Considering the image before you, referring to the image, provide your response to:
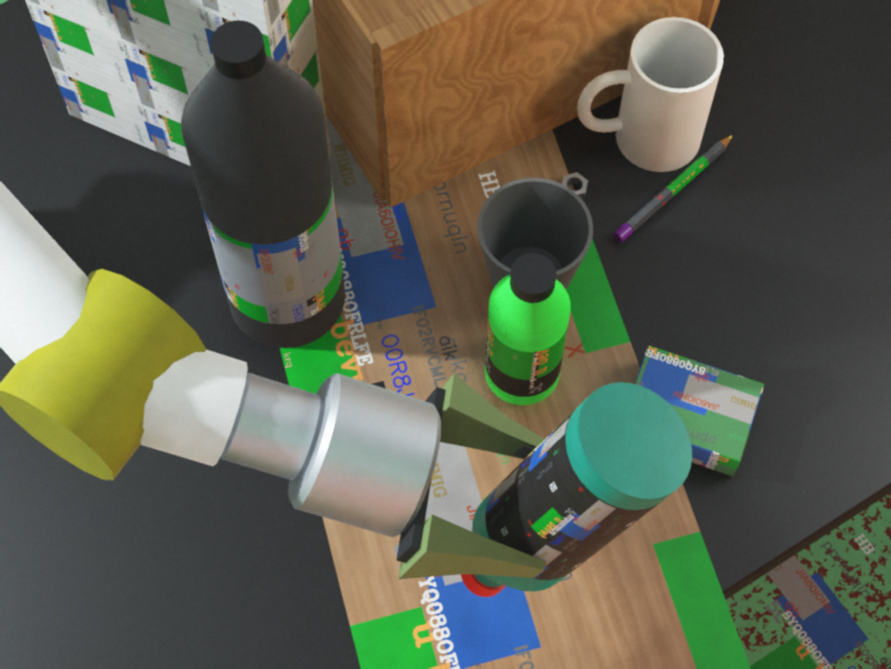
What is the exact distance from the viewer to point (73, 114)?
3.933 feet

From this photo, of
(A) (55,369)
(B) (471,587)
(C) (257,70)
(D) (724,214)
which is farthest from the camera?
(D) (724,214)

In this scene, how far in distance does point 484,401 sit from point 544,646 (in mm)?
244

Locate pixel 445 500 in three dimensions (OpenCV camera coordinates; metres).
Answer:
(0.000, 0.117, 1.059)

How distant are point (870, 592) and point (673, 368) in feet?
3.39

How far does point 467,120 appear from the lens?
3.666 feet

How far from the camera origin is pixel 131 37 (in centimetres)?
105.0

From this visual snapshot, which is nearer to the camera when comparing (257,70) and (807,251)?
(257,70)

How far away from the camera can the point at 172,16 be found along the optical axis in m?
1.00

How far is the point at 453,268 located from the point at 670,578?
0.29 m

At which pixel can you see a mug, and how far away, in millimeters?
(654, 110), 1111 millimeters

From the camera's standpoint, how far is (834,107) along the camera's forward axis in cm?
120.8

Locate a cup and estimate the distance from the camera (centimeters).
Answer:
(535, 227), 112.6 centimeters

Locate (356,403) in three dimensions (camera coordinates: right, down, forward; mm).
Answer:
(-47, 37, 791)

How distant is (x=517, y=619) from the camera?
102.1 centimetres

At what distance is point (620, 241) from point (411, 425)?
40.1cm

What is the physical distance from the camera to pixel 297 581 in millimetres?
1033

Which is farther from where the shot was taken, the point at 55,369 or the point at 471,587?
the point at 471,587

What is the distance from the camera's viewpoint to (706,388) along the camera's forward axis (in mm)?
1065
